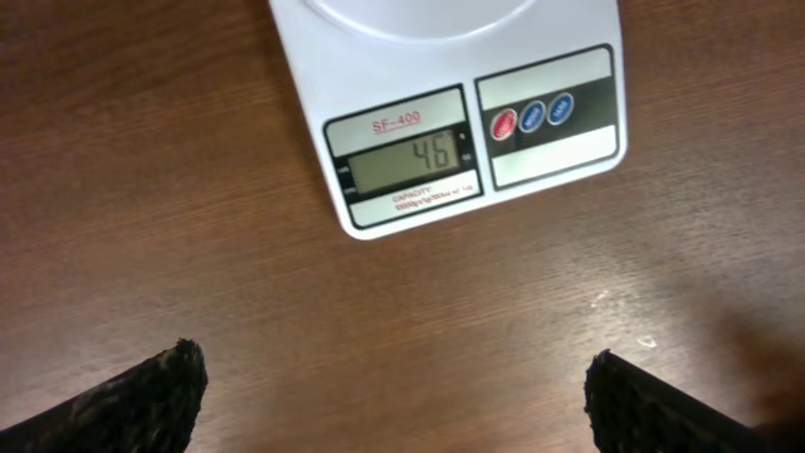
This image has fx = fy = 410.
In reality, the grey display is 1.8 cm wide.
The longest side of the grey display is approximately 5.1 cm.
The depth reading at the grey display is 19.8 cm.
